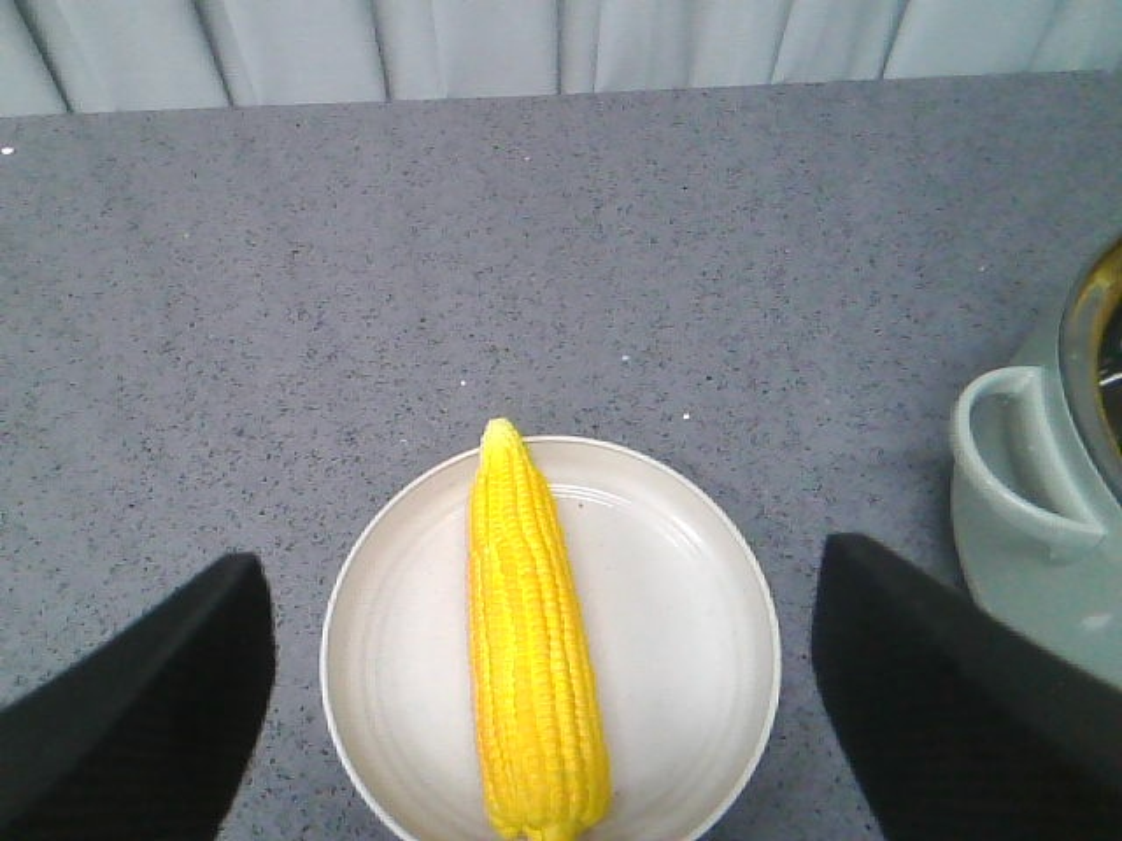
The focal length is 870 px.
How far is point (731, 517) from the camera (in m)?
0.435
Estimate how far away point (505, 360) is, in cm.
50.2
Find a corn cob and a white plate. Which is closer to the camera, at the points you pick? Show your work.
Corn cob: pixel (539, 734), depth ≈ 33.1 cm
White plate: pixel (675, 600), depth ≈ 40.2 cm
Compare the depths: 33.1 < 40.2
Closer: corn cob
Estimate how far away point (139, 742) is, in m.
0.082
